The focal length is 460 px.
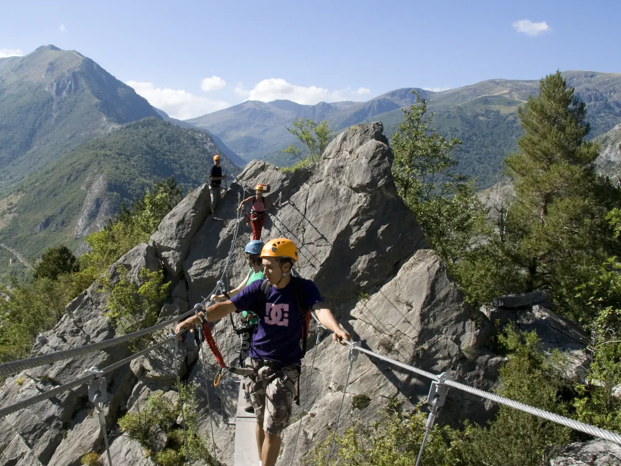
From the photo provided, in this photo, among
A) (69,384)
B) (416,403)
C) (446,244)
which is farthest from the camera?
(446,244)

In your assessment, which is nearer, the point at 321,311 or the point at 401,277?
the point at 321,311

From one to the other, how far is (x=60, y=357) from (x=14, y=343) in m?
24.9

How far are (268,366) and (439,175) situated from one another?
2766 centimetres

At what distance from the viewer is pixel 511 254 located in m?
25.0

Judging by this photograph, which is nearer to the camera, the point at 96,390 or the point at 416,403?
the point at 96,390

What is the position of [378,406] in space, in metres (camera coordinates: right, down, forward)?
(1.87, 4.84, 13.10)

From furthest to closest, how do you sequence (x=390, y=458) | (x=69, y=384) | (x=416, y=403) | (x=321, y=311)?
1. (x=416, y=403)
2. (x=390, y=458)
3. (x=321, y=311)
4. (x=69, y=384)

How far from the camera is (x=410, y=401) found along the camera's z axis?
521 inches

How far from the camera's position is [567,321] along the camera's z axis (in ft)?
62.7

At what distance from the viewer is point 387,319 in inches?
574

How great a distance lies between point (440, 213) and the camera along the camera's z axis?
24467 millimetres

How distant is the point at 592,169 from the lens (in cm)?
2663

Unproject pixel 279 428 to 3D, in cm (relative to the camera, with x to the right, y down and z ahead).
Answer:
(-40, 245, 572)

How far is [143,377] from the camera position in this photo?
16.1 m

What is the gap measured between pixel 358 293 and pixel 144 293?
7.79 meters

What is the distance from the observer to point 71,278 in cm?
2319

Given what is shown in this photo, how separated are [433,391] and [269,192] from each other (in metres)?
13.5

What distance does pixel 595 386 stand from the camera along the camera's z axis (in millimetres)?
14045

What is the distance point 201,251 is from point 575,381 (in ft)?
42.8

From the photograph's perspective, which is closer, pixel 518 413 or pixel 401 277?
pixel 518 413

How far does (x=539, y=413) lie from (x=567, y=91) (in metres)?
29.2

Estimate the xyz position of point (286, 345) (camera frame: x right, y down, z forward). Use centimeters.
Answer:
(-32, 142, 579)
